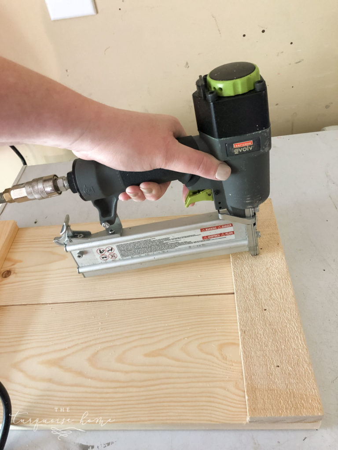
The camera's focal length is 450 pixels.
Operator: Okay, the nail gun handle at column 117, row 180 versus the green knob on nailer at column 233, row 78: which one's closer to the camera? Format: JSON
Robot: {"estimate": "green knob on nailer"}
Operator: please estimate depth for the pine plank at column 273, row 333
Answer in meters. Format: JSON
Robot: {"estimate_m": 0.535}
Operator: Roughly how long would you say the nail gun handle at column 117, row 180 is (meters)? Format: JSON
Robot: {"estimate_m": 0.163}
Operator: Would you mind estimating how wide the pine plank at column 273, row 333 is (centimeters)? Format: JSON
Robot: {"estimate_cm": 7.4}
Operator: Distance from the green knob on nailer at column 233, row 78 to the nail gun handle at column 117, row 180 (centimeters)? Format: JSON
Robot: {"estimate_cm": 18.4}
